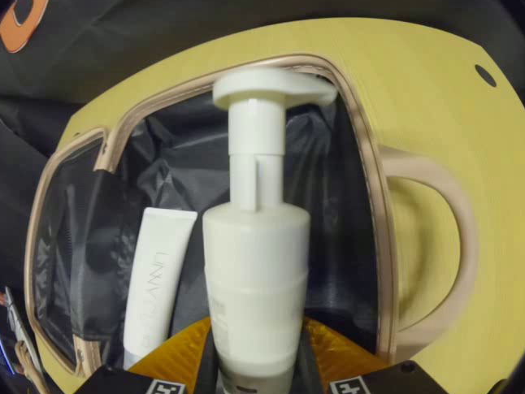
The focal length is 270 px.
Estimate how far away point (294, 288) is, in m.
0.10
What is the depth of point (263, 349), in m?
0.10
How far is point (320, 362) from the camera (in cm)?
9.3
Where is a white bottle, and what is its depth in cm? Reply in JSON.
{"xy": [255, 227], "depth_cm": 8.7}
